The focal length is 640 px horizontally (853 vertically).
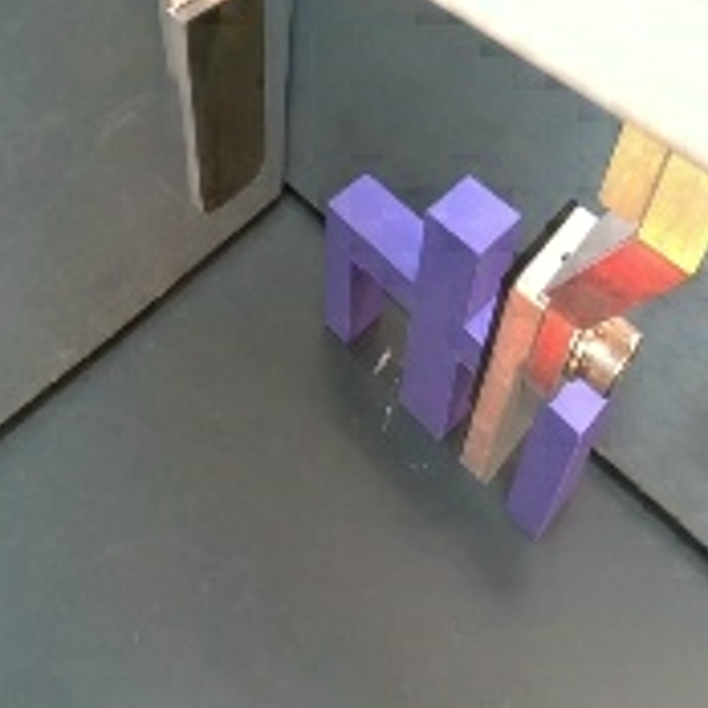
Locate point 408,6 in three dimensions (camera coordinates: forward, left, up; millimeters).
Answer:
(405, -33, 159)

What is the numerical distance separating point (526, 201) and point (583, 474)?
0.118 metres

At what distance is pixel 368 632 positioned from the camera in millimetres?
292

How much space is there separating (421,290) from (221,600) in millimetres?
147

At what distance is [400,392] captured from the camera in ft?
1.183

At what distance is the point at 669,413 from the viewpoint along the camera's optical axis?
0.329 metres

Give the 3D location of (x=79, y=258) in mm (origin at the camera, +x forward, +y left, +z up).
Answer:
(355, 157, 41)

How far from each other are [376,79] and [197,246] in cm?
13.8

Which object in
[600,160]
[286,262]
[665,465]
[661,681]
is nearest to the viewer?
[661,681]

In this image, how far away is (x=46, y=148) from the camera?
0.347 m

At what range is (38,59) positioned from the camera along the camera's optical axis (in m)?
0.346

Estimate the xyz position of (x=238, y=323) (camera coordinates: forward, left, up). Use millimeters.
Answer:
(387, 71, 14)

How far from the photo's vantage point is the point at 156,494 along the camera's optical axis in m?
0.322

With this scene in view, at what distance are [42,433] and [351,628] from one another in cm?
18.7

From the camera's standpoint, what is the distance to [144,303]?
0.378m

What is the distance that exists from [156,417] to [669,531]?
0.898 ft

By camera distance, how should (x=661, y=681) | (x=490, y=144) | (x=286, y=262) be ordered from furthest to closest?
(x=286, y=262), (x=490, y=144), (x=661, y=681)

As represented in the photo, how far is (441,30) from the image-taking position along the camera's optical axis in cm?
39.5

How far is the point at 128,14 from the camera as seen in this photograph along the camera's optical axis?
37.8cm

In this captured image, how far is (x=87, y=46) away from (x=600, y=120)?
0.285m

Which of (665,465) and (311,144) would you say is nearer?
(665,465)

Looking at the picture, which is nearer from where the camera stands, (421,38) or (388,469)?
(388,469)

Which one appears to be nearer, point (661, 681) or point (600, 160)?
point (661, 681)
